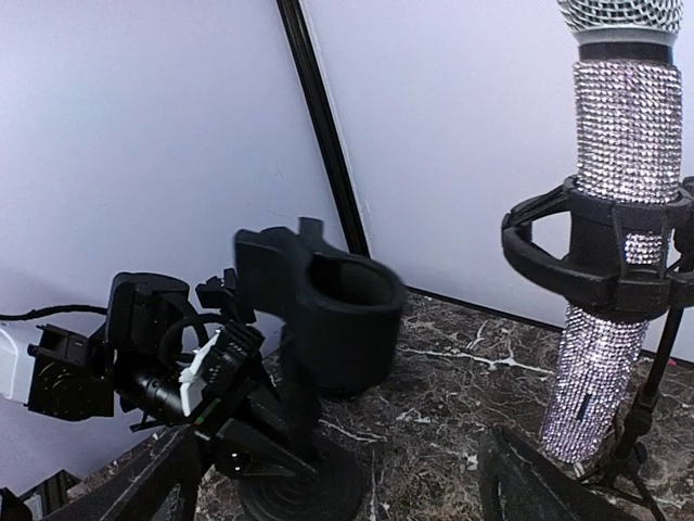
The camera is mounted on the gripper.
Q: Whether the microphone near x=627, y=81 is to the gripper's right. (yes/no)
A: yes
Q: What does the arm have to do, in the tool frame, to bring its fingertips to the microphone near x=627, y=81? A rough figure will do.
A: The TCP reaches the microphone near x=627, y=81 after a tool-frame translation of 9 cm right, 10 cm up and 3 cm forward.
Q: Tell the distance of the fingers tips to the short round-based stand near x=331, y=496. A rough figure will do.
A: The short round-based stand near x=331, y=496 is 22 cm away.
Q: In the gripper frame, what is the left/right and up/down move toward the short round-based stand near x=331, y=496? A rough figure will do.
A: Move the gripper 1 cm left and 20 cm down.
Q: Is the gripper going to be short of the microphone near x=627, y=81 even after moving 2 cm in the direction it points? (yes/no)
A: yes
